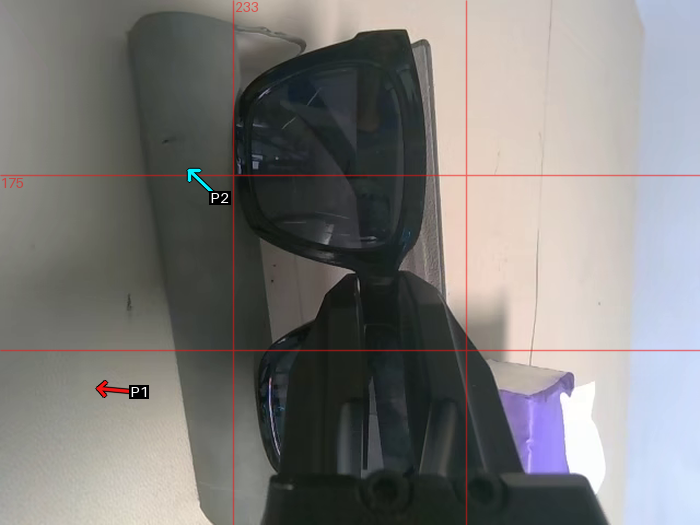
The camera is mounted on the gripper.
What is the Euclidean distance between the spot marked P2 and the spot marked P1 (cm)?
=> Around 7.0 cm.
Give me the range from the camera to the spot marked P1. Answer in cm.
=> Around 12.6 cm.
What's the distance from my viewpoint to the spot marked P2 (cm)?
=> Around 12.6 cm.
